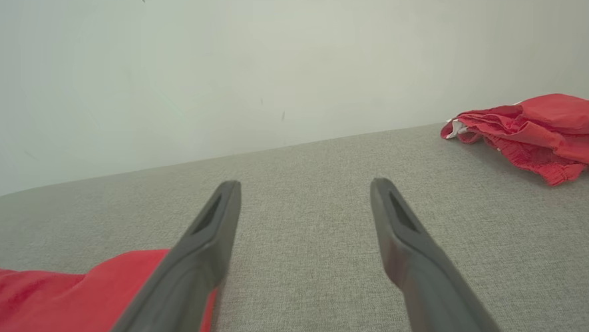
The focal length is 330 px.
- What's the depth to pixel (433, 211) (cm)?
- 27.0 cm
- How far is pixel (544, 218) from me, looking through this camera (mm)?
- 238 mm
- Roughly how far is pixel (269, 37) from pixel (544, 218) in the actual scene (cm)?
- 50.2 cm
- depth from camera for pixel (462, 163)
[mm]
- 330 mm
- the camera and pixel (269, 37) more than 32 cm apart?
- Yes
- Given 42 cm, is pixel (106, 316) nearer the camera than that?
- Yes
